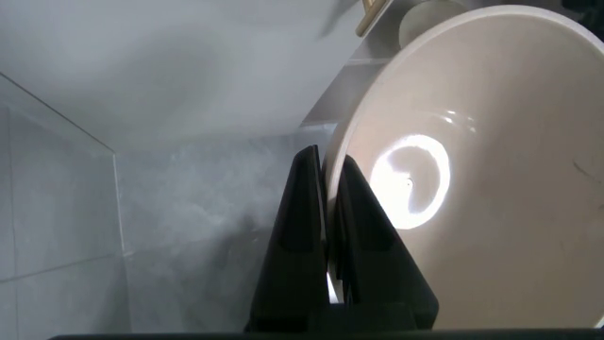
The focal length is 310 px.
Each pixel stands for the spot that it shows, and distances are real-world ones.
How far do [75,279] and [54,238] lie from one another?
0.089 meters

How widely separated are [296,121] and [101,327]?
548 mm

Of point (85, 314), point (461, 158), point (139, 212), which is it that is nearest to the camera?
point (461, 158)

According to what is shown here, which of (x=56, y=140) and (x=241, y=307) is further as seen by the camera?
(x=241, y=307)

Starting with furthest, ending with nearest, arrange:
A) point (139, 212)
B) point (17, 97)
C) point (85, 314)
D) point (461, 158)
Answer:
point (139, 212) → point (85, 314) → point (17, 97) → point (461, 158)

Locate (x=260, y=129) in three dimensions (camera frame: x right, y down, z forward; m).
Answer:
(-0.094, -0.103, 0.719)

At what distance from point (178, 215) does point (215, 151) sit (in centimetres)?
18.7

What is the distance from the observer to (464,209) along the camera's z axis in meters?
0.178

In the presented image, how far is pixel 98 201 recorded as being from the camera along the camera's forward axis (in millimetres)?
611

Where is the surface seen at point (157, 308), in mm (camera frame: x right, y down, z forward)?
(-341, 318, 723)

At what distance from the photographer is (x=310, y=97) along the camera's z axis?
1.861ft

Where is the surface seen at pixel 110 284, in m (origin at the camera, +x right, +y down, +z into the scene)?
(-0.386, 0.225, 0.619)

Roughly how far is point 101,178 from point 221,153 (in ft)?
0.910

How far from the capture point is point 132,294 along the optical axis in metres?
0.710

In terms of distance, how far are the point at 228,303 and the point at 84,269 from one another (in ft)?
1.175

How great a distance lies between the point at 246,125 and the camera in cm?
66.8

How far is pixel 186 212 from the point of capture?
76.6 cm

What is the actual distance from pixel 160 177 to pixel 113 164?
0.108 metres

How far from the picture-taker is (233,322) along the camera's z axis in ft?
2.531

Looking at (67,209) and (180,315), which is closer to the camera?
(67,209)

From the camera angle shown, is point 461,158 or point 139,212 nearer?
point 461,158

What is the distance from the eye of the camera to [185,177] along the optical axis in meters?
0.775

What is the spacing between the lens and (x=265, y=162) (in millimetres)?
844
